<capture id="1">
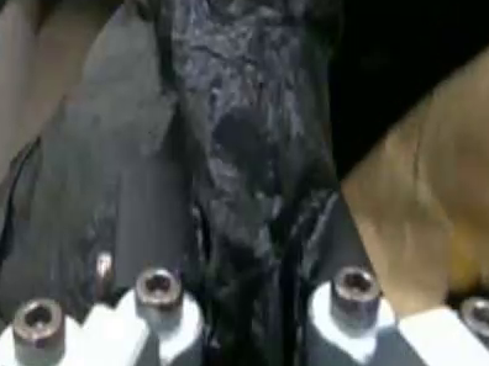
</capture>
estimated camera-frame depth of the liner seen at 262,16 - 12cm.
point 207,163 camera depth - 11cm.
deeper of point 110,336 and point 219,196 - Point 219,196.
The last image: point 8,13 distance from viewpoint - 73cm.
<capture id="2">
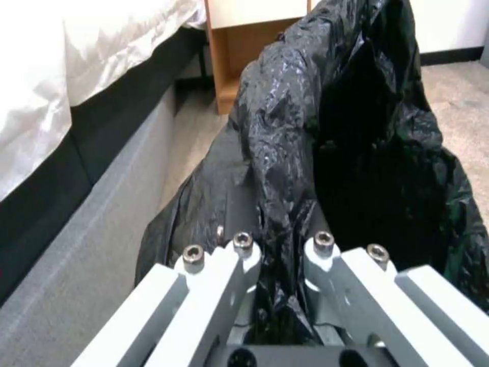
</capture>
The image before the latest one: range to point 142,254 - 10cm.
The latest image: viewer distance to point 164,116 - 81cm.
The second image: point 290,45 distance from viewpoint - 14cm.
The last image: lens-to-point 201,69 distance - 133cm.
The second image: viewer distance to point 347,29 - 15cm.
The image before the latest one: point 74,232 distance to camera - 12cm.
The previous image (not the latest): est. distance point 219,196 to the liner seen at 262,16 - 3cm.
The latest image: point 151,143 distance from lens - 66cm.
